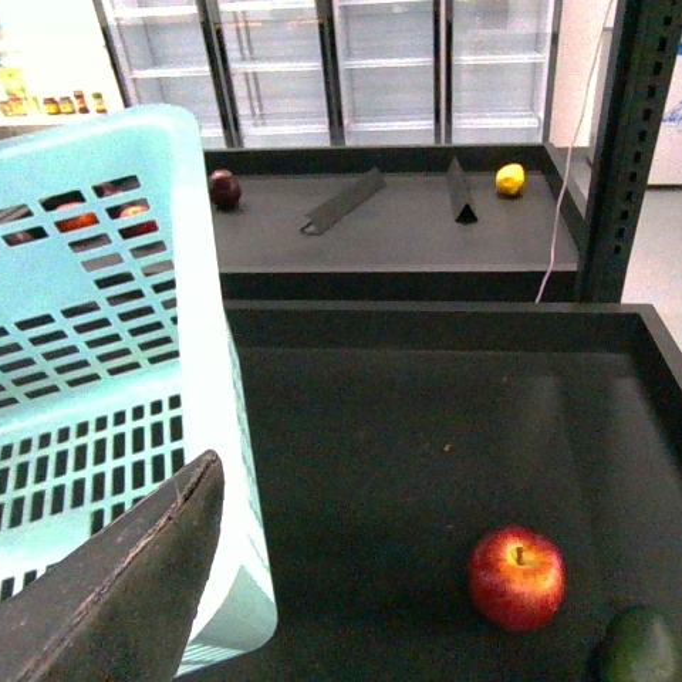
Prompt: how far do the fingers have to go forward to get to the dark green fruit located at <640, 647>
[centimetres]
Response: 18.0 cm

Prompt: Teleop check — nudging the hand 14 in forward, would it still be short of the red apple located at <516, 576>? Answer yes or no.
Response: no

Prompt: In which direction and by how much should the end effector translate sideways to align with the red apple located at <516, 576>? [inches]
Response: right: 3.1 in

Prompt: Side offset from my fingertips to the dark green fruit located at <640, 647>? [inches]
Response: right: 6.6 in

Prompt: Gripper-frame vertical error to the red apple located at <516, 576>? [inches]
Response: down: 12.9 in

